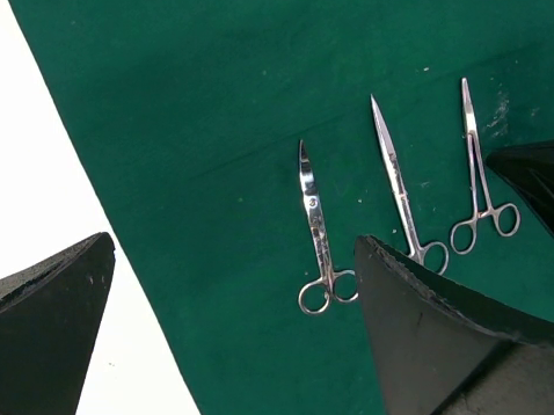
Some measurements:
**Question:** please estimate depth for the dark green cloth drape
Round it.
**Answer:** Roughly 29 cm from the viewpoint.

**Question:** How far off are the gripper fingertips from the scissors at pixel (328, 276)? Round it.
**Answer:** That's about 21 cm.

**Question:** Which way should I jog the tool to line it up with the dark green cloth drape, left or right?
**Answer:** Left, that's it.

